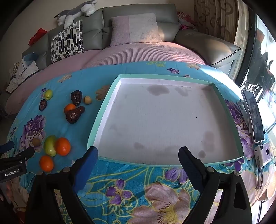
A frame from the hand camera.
- In the actual world, the teal tray at pixel column 106, row 103 is how far from the surface at column 149, row 65?
a: 27 cm
b: 18 cm
- a
- Please tell me the depth of the surface at column 202, row 38 as seen from the camera.
a: 85 cm
b: 47 cm
- b
- Estimate how far from the lens the teal tray at pixel column 106, row 103 is.
a: 48 cm
b: 33 cm
c: 23 cm
d: 16 cm
- c
- Tell me the distance between the camera and the surface at column 135, row 156.
a: 9 cm
b: 17 cm
- b
- Can you measure the surface at column 166, row 169 to the surface at column 126, row 69?
a: 36 cm
b: 64 cm
- a
- Depth order question: does the surface at column 126, row 69 come after the surface at column 166, row 169 going away from the camera?
a: Yes
b: No
- a
- depth of the surface at column 149, row 65
a: 132 cm
b: 72 cm
c: 39 cm
- c
